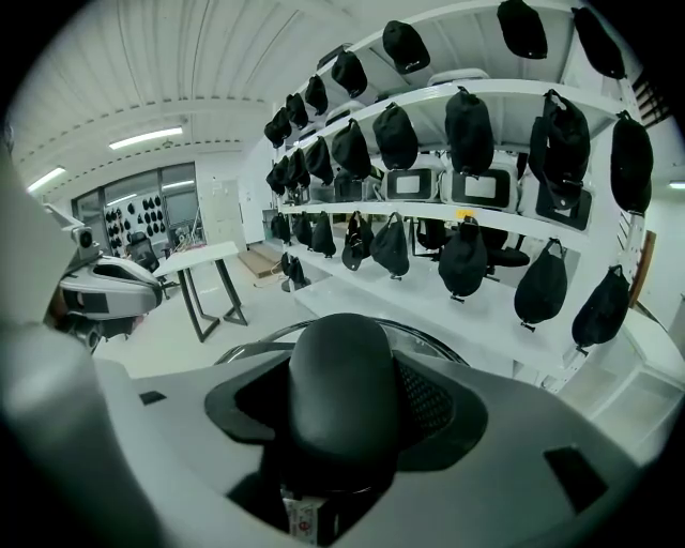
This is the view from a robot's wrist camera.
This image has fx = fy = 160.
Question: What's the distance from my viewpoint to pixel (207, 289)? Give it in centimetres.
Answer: 211.1 centimetres

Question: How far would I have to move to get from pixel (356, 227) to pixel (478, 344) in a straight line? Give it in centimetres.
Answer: 70.8 centimetres

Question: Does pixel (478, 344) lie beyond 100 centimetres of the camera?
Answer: No

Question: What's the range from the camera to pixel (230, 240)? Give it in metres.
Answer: 3.397 metres

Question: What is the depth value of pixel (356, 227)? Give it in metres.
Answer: 0.772 metres

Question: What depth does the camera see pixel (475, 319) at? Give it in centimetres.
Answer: 52.3 centimetres

